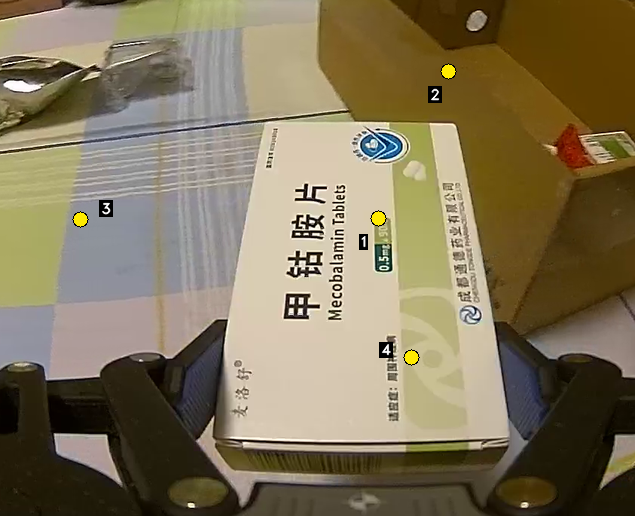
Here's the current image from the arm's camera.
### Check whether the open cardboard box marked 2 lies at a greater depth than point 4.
Yes

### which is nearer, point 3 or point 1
Point 1

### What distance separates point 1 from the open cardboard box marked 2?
Roughly 16.9 cm

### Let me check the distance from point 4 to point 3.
Roughly 31.7 cm

